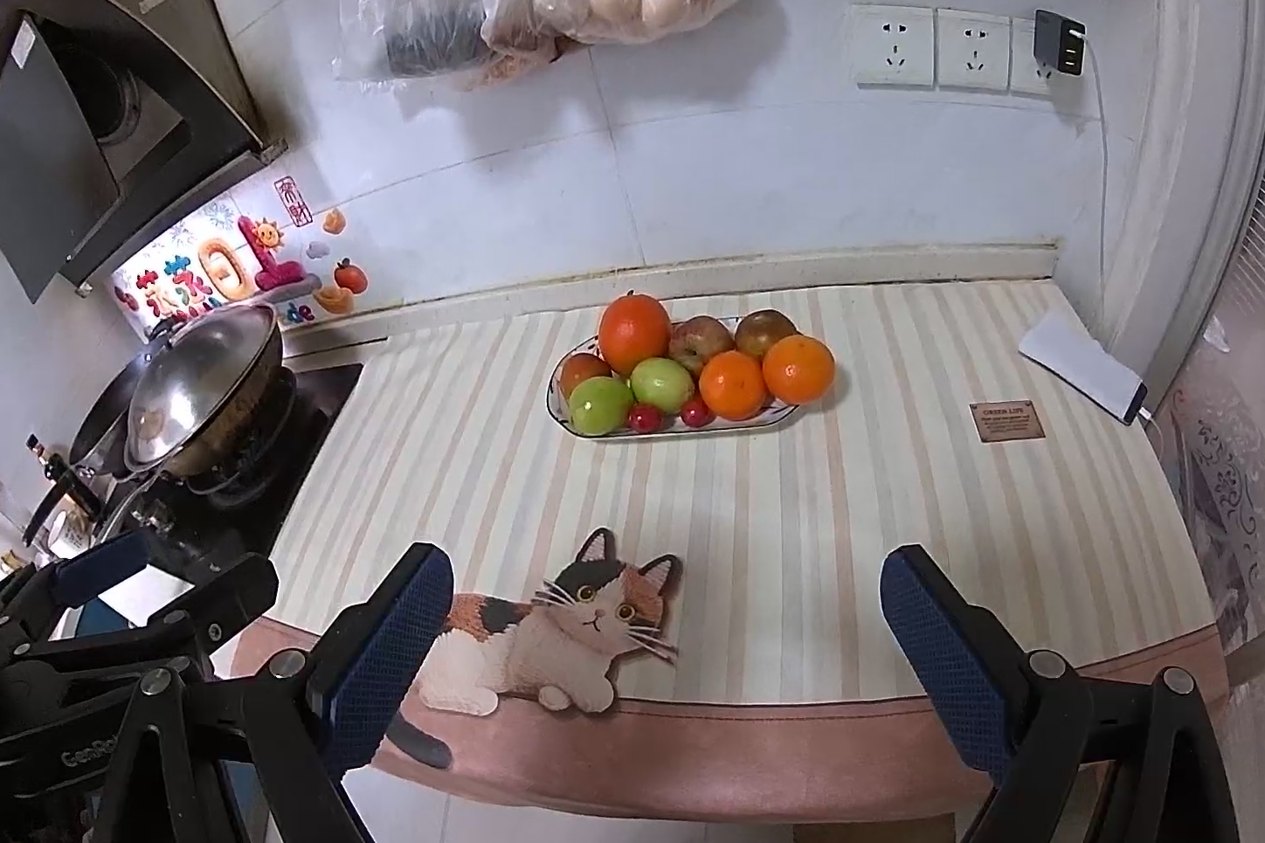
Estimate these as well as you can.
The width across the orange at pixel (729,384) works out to 5.9 cm.
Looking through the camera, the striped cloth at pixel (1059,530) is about 36.8 cm away.
